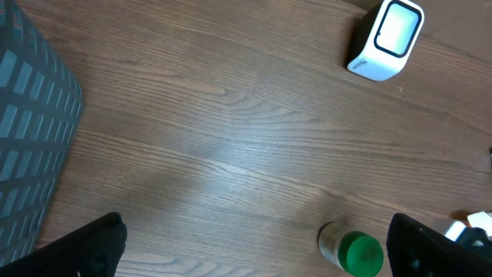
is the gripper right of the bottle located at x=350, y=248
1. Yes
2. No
2. No
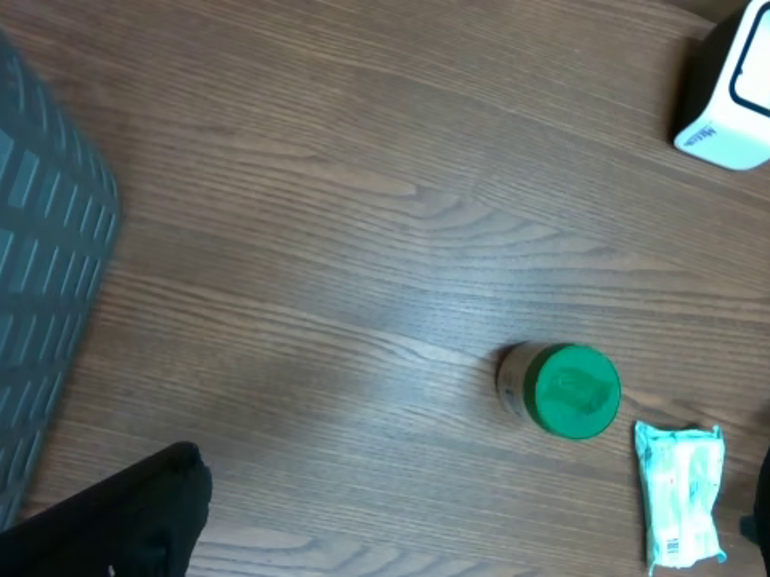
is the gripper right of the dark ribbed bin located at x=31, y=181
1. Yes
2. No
1. Yes
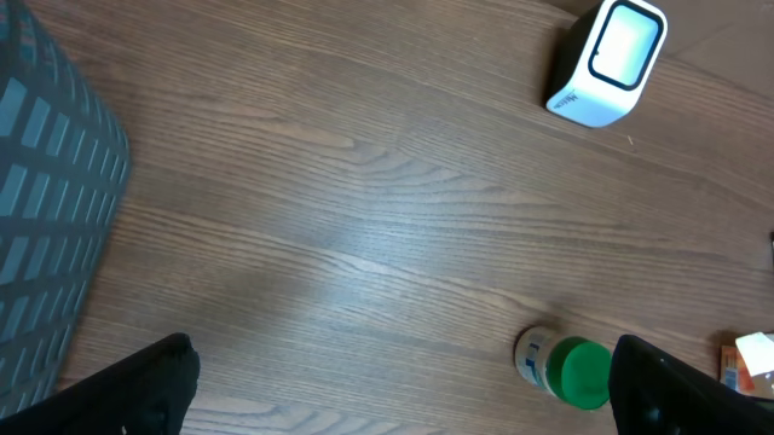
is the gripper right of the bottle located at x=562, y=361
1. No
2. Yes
1. No
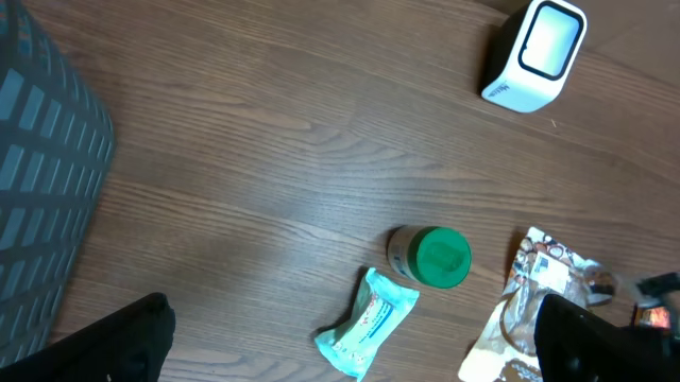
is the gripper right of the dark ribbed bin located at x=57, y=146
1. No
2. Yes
2. Yes
